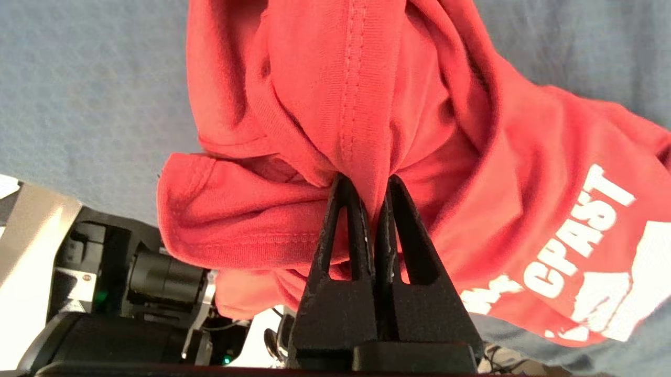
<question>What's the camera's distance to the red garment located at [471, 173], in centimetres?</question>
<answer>13.5 centimetres.</answer>
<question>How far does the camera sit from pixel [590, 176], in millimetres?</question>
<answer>149 millimetres.</answer>
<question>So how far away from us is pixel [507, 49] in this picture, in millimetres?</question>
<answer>156 millimetres.</answer>
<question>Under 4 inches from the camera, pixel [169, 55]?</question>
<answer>No.</answer>
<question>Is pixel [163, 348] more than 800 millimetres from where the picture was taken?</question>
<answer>No.</answer>
